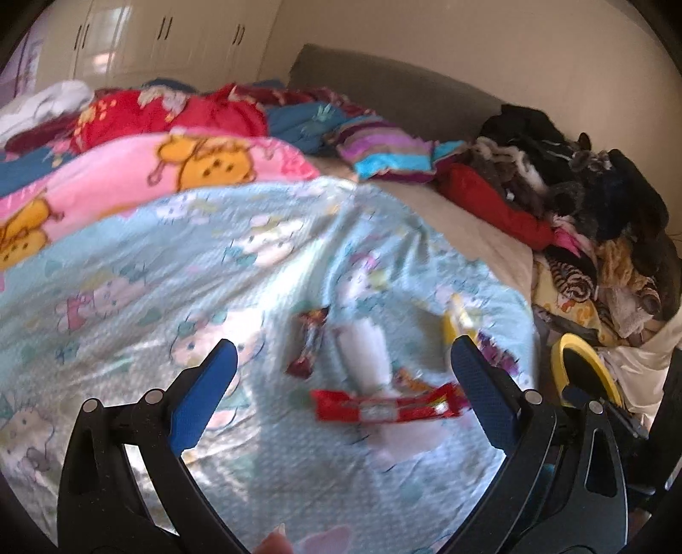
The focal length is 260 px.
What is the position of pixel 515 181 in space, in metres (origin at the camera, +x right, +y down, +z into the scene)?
(0.708, -0.363, 0.845)

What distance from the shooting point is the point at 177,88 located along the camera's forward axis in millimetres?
902

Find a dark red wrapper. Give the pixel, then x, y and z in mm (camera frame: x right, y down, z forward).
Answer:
(309, 343), at (-28, 65, 229)

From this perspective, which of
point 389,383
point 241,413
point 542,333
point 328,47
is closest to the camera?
point 241,413

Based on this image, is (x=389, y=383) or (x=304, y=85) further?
(x=304, y=85)

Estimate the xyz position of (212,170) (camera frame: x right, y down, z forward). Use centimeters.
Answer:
(-22.2, -17.4, 39.2)

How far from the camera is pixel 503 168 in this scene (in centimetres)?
82.9

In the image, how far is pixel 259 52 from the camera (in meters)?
1.988

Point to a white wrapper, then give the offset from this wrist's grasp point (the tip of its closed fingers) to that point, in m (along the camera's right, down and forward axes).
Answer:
[367, 354], offset (0.024, 0.039, 0.095)

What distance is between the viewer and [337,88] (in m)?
1.564

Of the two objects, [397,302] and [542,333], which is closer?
[397,302]

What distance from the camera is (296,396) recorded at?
0.198 m

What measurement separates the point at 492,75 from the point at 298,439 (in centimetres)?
201.5

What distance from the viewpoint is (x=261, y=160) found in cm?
45.0

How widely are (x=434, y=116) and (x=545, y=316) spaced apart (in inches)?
49.52

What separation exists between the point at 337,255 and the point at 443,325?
0.545ft

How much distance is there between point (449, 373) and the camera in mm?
259

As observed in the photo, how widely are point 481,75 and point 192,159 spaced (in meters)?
1.831

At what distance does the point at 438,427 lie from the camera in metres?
0.163
